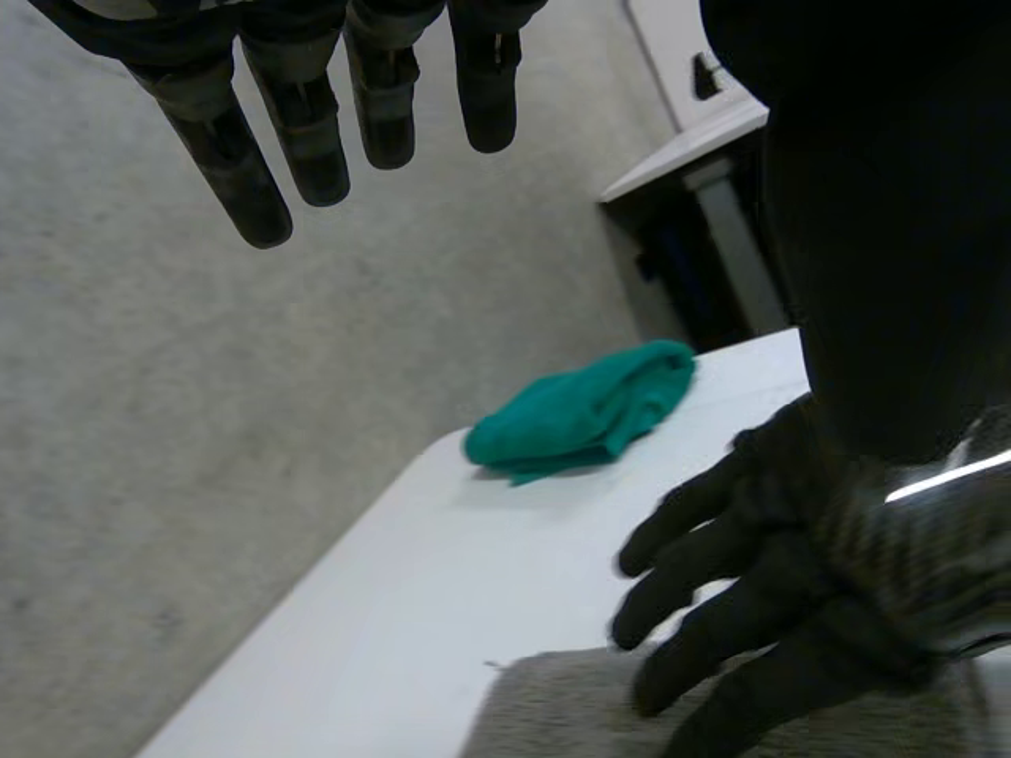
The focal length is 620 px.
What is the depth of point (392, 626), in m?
0.514
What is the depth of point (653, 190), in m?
1.755
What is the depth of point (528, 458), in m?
0.626
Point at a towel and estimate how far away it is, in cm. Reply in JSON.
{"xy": [574, 419], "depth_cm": 56.1}
